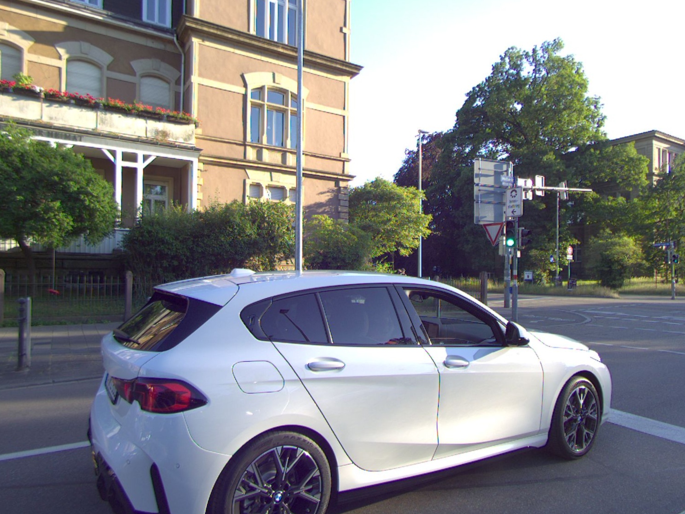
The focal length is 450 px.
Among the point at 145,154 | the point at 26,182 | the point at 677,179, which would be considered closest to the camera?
the point at 26,182

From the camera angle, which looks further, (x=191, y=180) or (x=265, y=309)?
(x=191, y=180)

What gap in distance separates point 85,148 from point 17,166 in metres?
4.80

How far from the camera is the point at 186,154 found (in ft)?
56.3

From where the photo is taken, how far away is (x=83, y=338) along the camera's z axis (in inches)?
364

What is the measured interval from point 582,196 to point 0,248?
4927cm

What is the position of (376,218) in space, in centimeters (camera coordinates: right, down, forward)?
(157, -178, 2167)

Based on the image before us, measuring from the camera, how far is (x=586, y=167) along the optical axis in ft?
154

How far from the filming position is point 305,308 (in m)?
2.68

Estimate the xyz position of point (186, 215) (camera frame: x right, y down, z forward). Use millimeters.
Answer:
(-5094, -1289, 14645)

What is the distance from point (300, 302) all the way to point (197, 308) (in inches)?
22.8

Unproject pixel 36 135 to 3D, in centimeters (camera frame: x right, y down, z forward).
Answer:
(-998, -378, 1459)

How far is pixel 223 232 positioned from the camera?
47.1 feet

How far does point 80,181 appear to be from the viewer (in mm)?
11593

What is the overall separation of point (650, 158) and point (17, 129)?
58.0m

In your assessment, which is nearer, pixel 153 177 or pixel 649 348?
pixel 649 348

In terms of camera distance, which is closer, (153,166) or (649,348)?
(649,348)

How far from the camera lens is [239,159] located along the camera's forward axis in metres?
18.7

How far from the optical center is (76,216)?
37.6 ft

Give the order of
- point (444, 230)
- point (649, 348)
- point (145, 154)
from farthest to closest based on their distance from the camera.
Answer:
point (444, 230) → point (145, 154) → point (649, 348)

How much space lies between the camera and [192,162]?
56.5 feet

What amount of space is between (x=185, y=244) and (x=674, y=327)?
1424cm

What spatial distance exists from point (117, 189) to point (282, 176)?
22.1 feet
